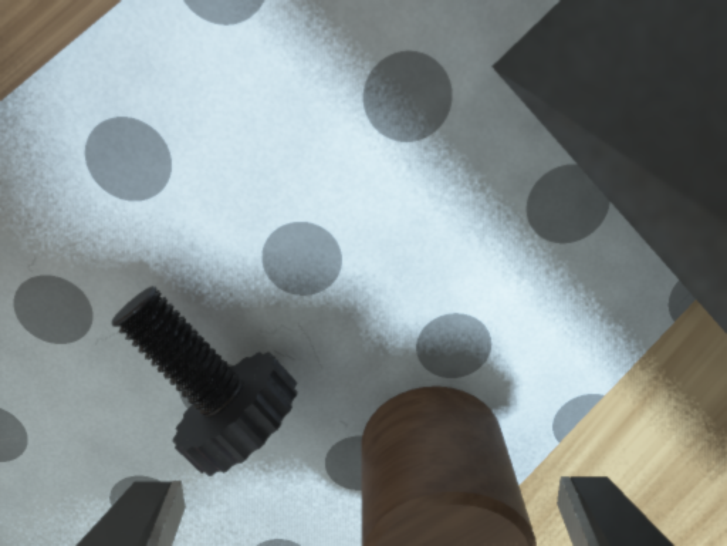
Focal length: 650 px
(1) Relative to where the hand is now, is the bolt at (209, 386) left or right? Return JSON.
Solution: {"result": "left"}
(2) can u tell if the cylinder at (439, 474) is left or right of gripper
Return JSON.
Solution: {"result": "right"}
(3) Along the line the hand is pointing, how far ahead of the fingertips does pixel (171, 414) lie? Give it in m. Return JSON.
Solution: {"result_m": 0.026}
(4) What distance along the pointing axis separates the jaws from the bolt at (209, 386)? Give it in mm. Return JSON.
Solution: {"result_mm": 10}
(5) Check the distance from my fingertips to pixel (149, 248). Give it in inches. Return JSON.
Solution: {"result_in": 2.3}
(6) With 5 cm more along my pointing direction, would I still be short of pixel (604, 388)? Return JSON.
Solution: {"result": false}
